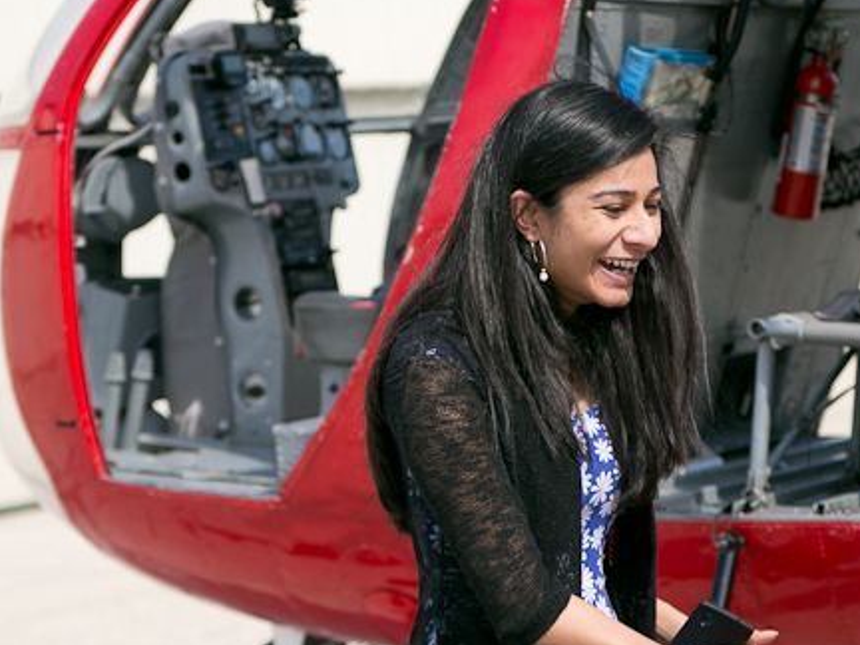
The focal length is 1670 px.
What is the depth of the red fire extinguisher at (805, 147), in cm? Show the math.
Edges: (823, 56), (792, 218)
True span ≈ 34.4 cm
Span in the image = √((823 − 792)² + (218 − 56)²) = 165 px
Depth = focal length × true span ÷ span in the image = 1670 × 34.4 ÷ 165 = 348.2 cm
